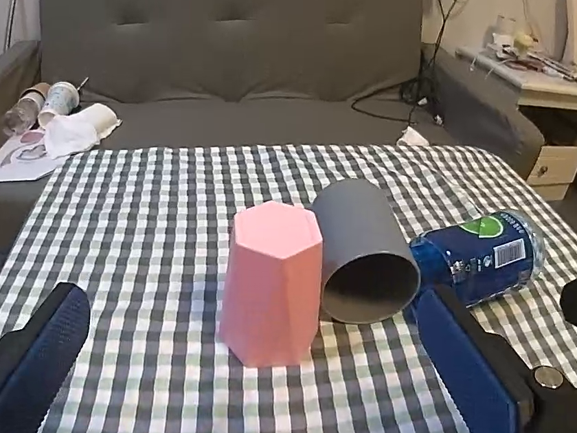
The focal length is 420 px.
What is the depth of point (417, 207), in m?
0.42
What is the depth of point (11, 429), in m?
0.06
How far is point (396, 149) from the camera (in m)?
0.53
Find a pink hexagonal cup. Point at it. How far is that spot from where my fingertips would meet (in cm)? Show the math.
Where the fingertips would meet: at (252, 280), depth ≈ 13.1 cm
Pink hexagonal cup: at (274, 269), depth ≈ 21.9 cm
Forward = object depth − fingertip depth = 21.9 − 13.1 = 8.8 cm
Right of the fingertips ≈ 1.1 cm
Down from the fingertips ≈ 1.7 cm
Total distance = √(forward² + right² + down²) = √(8.8² + 1.1² + 1.7²) = 9.0 cm
